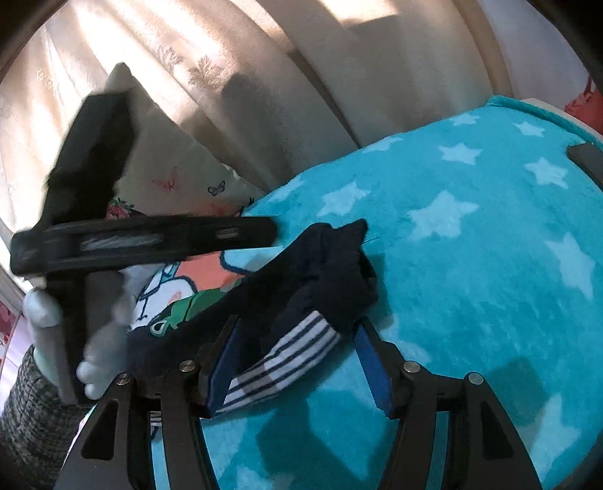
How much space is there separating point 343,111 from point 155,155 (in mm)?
264

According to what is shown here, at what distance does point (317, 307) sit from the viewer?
0.111m

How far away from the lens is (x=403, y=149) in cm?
23.3

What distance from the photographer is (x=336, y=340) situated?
112 mm

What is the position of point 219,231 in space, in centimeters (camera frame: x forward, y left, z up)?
(9.4, 3.3, 1.2)

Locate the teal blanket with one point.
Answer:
(471,264)

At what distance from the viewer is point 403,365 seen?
7.2cm

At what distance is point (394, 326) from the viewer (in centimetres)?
11.9

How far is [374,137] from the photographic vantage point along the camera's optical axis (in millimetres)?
303

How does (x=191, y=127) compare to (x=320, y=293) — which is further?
(x=191, y=127)

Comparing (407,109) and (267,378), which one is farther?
(407,109)

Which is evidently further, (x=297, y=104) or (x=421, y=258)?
(x=297, y=104)

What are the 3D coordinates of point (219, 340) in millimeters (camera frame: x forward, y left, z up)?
(91, 34, -35)

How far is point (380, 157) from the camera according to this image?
244mm

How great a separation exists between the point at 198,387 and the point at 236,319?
0.044m

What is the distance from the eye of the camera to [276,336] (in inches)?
4.51

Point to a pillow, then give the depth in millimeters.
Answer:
[181, 166], 267 millimeters

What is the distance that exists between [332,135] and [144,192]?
287 mm

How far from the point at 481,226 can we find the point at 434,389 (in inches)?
4.81

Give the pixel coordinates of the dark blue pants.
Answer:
(302, 287)
